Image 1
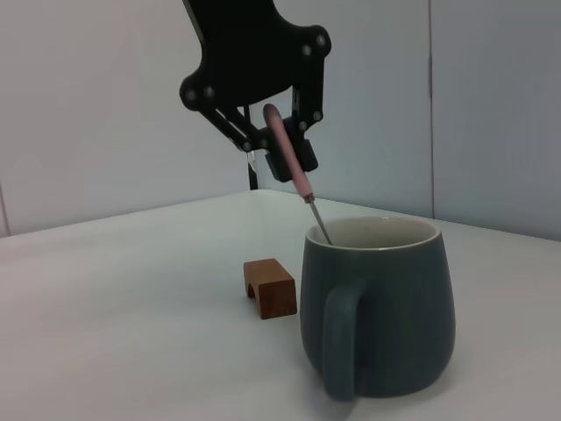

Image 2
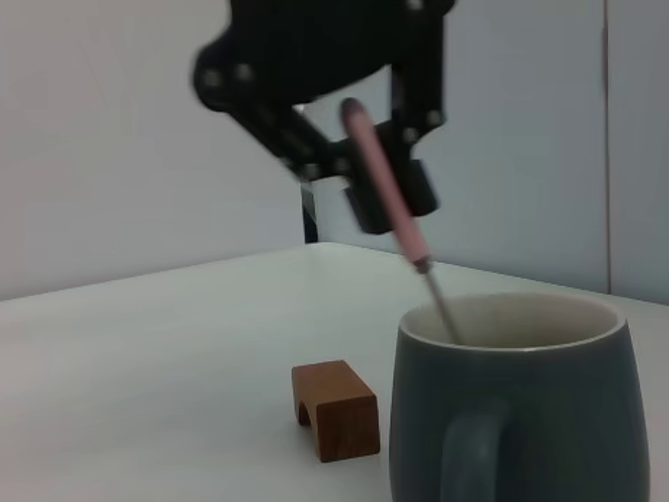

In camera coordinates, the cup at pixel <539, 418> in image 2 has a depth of 26 cm.
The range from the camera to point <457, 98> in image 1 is 62 cm.
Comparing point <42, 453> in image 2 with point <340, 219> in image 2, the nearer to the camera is point <42, 453> in image 2.
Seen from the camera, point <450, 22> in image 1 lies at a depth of 61 cm.
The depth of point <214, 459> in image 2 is 43 cm.
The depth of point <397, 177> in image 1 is 73 cm.
